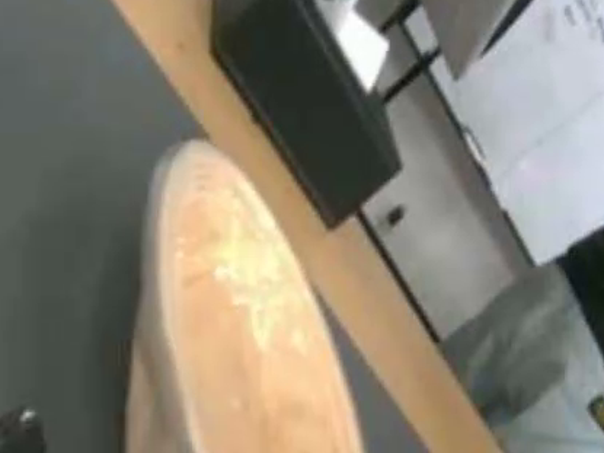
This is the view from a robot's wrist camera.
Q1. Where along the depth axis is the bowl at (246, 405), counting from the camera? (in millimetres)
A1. 355 millimetres from the camera.

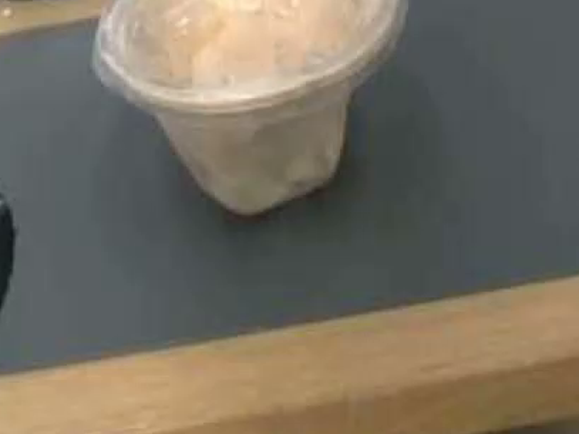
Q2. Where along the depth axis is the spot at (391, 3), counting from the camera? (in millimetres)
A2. 321 millimetres from the camera.

